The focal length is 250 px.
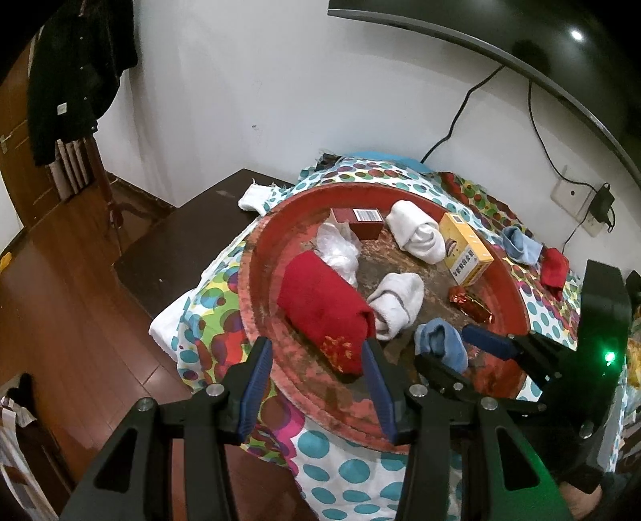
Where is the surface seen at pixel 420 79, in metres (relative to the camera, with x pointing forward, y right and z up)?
(0.326, 0.200, 0.375)

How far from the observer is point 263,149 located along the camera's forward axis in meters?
0.63

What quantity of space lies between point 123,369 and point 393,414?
1.04m

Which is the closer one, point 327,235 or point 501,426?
point 501,426

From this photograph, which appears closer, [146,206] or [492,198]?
[492,198]

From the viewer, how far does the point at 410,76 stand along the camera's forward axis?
0.33 meters

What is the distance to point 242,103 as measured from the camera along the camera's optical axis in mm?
546

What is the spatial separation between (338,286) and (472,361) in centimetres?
17.1

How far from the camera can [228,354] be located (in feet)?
0.63

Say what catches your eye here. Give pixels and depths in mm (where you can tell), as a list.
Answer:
- white wall (261, 80): 475 mm
- black cable (451, 128)

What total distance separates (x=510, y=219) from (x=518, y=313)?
0.30 m

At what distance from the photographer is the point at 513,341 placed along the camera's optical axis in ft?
0.44

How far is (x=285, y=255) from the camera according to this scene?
27.0cm

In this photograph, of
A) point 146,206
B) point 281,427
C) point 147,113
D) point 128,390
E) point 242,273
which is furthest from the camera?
point 146,206

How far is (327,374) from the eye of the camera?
0.19 m

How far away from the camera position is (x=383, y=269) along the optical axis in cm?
27.6

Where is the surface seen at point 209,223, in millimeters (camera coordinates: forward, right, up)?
(518, -244, 120)

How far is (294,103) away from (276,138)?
0.12m
